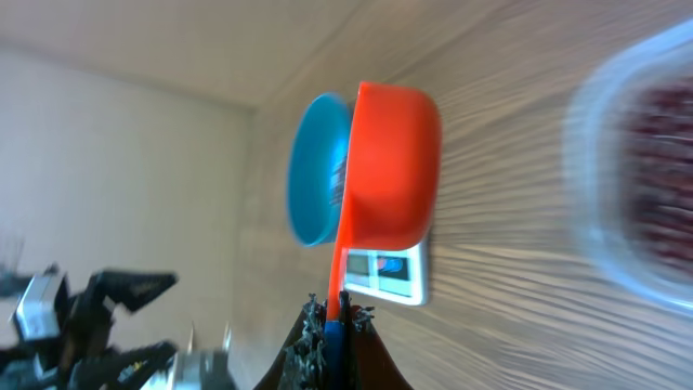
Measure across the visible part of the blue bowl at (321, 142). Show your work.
Actual size ≈ 6.7 cm
Edge pixels: (289, 165), (339, 171)
Size in pixels = √((339 − 289)² + (171 − 165)²) = 50 px
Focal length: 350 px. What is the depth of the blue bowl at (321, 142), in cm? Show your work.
Depth = focal length × actual size / size in pixels = 350 × 6.7 / 50 = 46.9 cm
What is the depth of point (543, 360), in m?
0.25
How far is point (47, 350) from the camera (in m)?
0.33
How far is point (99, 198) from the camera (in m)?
0.93
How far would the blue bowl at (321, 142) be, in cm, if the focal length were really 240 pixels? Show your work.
Depth = focal length × actual size / size in pixels = 240 × 6.7 / 50 = 32.2 cm
